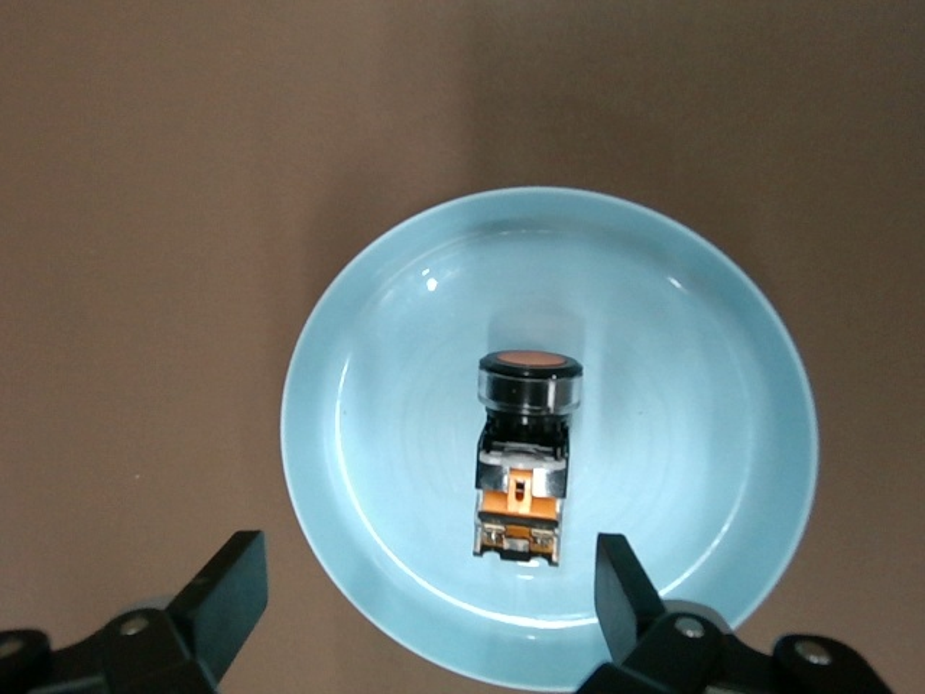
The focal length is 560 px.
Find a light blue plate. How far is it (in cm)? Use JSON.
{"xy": [363, 435], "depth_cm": 21.9}
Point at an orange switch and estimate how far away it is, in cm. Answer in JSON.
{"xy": [528, 456], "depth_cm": 17.9}
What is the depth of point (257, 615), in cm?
14.5
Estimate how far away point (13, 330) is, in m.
0.244
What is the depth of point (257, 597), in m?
0.144
